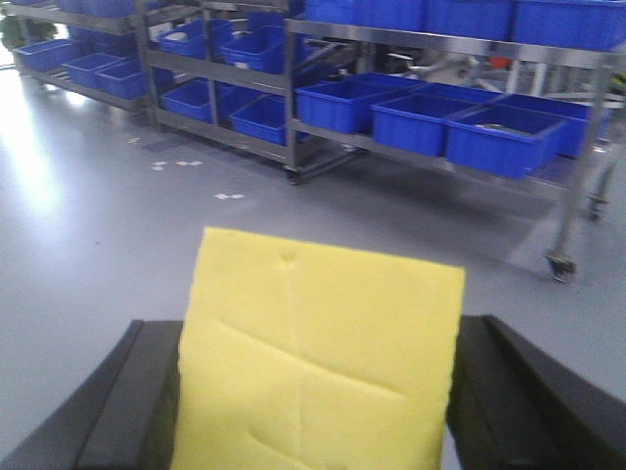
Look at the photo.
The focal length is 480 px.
distance camera the spot at 521,293
A rough figure will do.

1.8 m

Give me the range from the camera to the spot at 33,193. A rough figure will do.

2.6 m

Find the depth of the spot at 578,294. A rough figure will do.

1.8 m

How far off is the spot at 552,148 from whoever took this picture? A rough figure will do.

1.9 m

Distance, the spot at 335,201 to the spot at 552,148? A rough figure will do.

1.0 m

Is the spot at 235,210 in excess of 1 m from the lens?

yep

i need the depth for the spot at 335,201
A rough figure will do.

2.5 m

